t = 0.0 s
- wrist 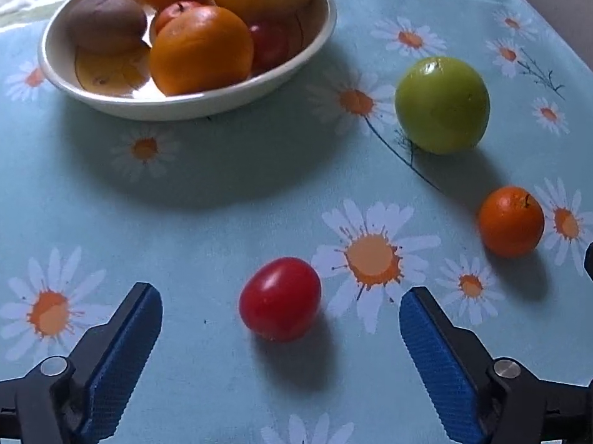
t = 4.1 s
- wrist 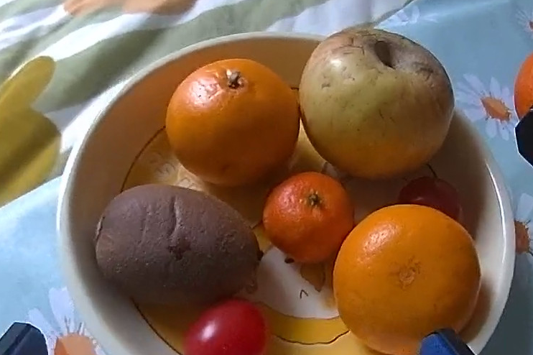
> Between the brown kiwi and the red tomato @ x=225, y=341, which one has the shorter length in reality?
the red tomato
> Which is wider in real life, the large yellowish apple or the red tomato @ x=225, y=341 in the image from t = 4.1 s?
the large yellowish apple
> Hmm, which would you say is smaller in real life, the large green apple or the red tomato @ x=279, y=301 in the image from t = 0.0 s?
the red tomato
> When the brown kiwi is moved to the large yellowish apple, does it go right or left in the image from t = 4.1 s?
right
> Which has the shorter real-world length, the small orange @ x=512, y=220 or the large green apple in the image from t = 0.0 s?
the small orange
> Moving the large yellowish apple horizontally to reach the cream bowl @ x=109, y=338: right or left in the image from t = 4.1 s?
left
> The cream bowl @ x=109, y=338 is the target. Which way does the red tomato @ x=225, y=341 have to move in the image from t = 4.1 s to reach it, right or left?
left
